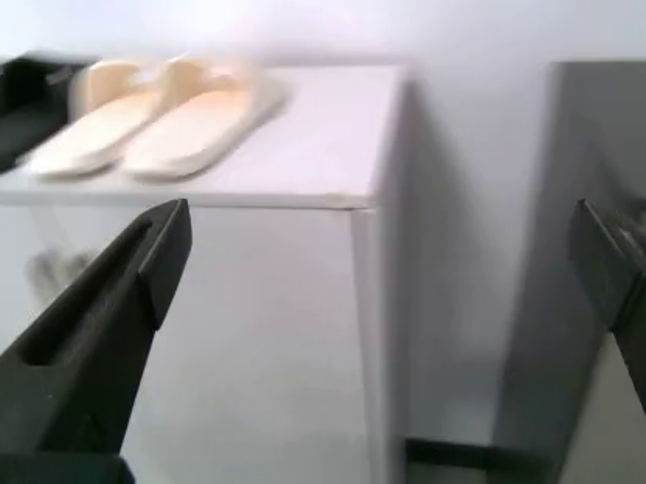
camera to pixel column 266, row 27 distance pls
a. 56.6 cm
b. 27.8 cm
a

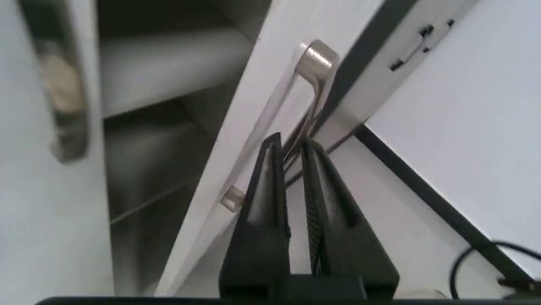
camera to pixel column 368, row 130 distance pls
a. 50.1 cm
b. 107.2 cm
b

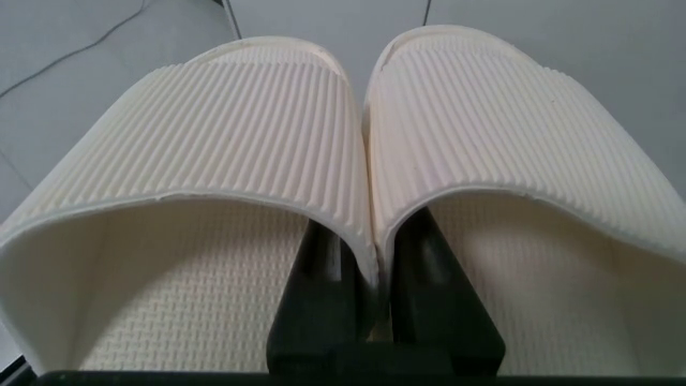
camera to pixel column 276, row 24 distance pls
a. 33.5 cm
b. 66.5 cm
b

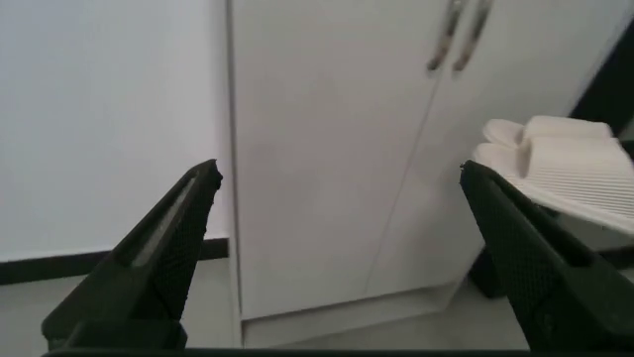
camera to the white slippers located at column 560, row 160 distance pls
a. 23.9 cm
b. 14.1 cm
a

